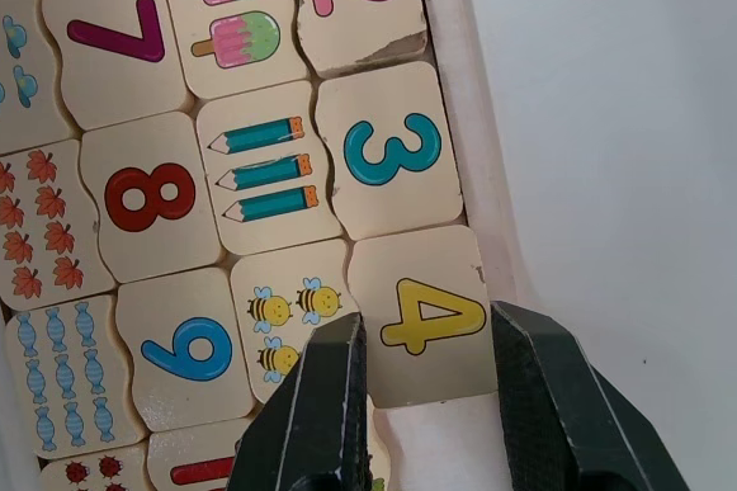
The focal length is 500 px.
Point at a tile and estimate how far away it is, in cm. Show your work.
Position in the image: (265, 156)
Opposite edges: (251, 93), (284, 247)
Apparent size = sqrt((284 - 251)**2 + (247 - 93)**2) = 157 px
Real size ~ 3.5 cm
Distance = focal length * real size / apparent size = 500 * 3.5 / 157 = 11.1 cm
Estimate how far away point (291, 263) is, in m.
0.112
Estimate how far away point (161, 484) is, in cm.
11.9
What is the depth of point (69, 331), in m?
0.116
